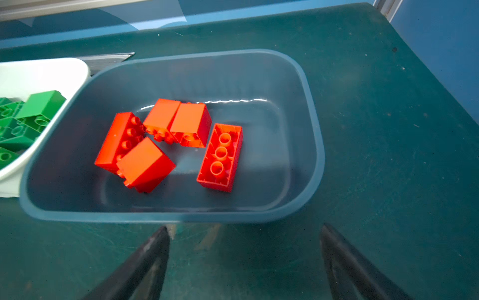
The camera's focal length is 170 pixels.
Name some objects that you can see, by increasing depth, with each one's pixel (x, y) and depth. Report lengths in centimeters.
1. red toy brick: [146, 165], 16.5 cm
2. red toy brick: [218, 167], 17.3 cm
3. red toy brick: [190, 126], 18.3 cm
4. red toy brick: [158, 123], 18.9 cm
5. red toy brick: [126, 130], 19.2 cm
6. blue-gray plastic bin: [266, 93], 21.5 cm

